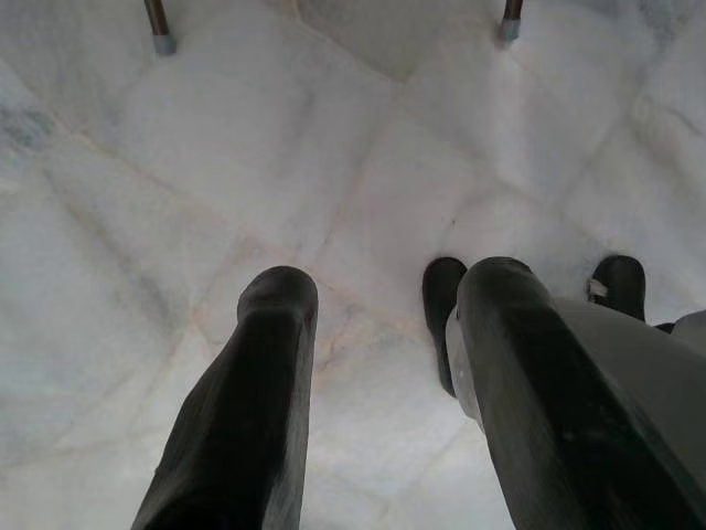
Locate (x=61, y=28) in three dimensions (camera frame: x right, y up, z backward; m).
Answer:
(-0.392, 0.317, -0.597)

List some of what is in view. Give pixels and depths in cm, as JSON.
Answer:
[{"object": "marble floor", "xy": [166, 200], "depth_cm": 60.7}]

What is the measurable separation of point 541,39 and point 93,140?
61.3 cm

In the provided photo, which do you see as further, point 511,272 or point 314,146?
point 314,146

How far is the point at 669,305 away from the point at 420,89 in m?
0.445

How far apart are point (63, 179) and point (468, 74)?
56.2cm

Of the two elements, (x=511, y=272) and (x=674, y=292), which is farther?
(x=674, y=292)

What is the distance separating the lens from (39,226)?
0.613 meters

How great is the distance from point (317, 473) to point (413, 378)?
0.615ft

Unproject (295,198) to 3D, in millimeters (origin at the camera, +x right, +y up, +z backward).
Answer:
(-81, 91, -603)

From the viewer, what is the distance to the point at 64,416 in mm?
630

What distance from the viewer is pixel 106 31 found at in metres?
0.596

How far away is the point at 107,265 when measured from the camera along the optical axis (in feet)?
2.016

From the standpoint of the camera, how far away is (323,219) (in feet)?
1.983

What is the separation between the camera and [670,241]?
60.4cm

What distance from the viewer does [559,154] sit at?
59.9 centimetres

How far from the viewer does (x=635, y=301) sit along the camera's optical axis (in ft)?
1.905
